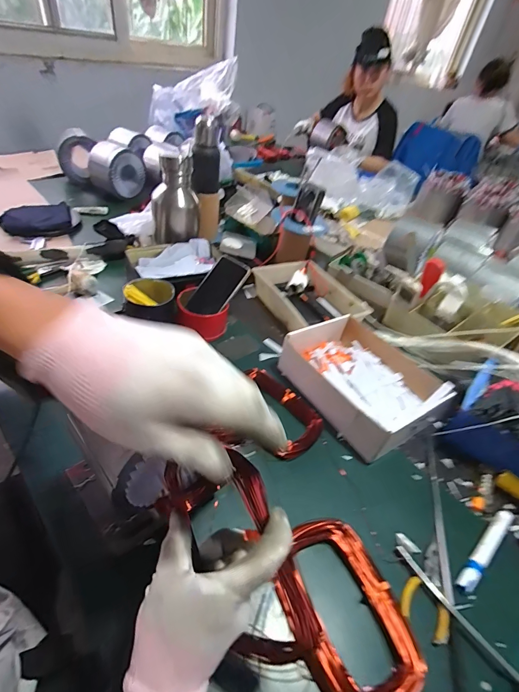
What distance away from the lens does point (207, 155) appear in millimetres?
897

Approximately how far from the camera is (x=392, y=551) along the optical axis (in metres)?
0.438

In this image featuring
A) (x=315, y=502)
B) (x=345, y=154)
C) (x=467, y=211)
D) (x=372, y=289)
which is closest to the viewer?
(x=315, y=502)

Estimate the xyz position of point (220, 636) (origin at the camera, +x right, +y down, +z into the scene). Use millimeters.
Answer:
(-28, 204, 230)

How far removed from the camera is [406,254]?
93.6 centimetres

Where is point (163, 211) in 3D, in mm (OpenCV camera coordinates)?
(-242, -335, 853)

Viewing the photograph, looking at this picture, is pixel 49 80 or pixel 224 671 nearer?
pixel 224 671

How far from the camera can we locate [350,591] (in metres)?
0.396

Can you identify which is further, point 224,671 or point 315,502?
point 315,502

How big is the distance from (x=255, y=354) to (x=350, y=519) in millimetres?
348

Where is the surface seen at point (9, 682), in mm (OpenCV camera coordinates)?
(-235, 316, 297)

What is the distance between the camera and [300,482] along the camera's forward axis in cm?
49.3

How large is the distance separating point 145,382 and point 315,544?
1.176ft

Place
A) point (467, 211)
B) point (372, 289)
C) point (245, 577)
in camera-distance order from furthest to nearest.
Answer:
point (467, 211), point (372, 289), point (245, 577)

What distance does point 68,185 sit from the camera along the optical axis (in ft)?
4.228

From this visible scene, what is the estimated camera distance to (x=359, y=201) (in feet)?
4.715

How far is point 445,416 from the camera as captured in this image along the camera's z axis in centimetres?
63.8

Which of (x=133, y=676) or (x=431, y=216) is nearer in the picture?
(x=133, y=676)

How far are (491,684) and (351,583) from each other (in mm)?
155

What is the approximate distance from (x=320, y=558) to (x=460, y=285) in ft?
2.234

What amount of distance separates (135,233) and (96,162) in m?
0.404

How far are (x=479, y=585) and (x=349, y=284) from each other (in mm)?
680

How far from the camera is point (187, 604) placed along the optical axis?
0.237 metres
